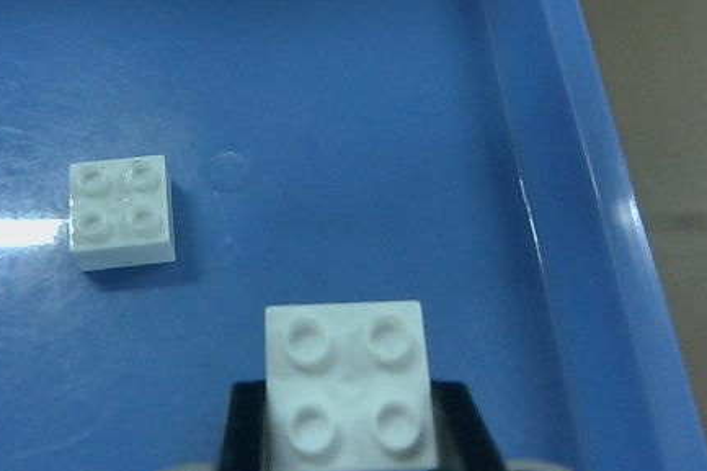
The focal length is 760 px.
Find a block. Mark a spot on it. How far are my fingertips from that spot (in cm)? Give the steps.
Where the fingertips would meet: at (348, 429), depth: about 16.0 cm
Block: at (348, 376), depth: about 15.2 cm
Forward = object depth - fingertip depth = 15.2 - 16.0 = -0.8 cm
Right of the fingertips: about -0.1 cm
Down from the fingertips: about -1.3 cm
Straight-line distance = sqrt(forward^2 + right^2 + down^2) = sqrt((-0.8)^2 + (-0.1)^2 + (-1.3)^2) = 1.5 cm
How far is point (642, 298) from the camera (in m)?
0.228
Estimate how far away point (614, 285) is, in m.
0.231
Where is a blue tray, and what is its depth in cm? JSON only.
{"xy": [338, 28], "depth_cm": 30.9}
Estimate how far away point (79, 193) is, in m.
0.249
